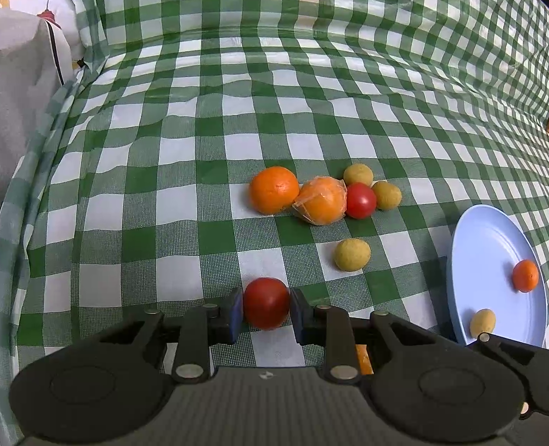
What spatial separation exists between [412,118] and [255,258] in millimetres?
287

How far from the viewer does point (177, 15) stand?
0.285 meters

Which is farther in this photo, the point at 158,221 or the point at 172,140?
the point at 172,140

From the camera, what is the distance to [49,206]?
169 mm

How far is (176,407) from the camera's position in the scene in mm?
45

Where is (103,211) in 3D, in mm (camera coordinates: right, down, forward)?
(-135, -10, 177)

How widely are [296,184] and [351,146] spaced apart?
0.104 m

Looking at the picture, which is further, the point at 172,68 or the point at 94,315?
the point at 172,68

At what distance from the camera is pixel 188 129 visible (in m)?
0.232

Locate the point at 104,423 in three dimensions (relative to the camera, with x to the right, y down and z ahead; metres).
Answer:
(-0.035, 0.041, 0.034)

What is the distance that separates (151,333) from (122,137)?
0.210m

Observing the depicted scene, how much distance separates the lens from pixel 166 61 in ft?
0.956

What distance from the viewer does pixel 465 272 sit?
8.02 inches

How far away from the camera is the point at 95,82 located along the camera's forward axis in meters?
0.260

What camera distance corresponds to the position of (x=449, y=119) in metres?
0.326

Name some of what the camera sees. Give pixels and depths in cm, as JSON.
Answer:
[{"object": "green checked tablecloth", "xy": [212, 144], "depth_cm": 23.0}]

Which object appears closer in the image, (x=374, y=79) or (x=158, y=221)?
(x=158, y=221)

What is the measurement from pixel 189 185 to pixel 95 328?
13.3 cm
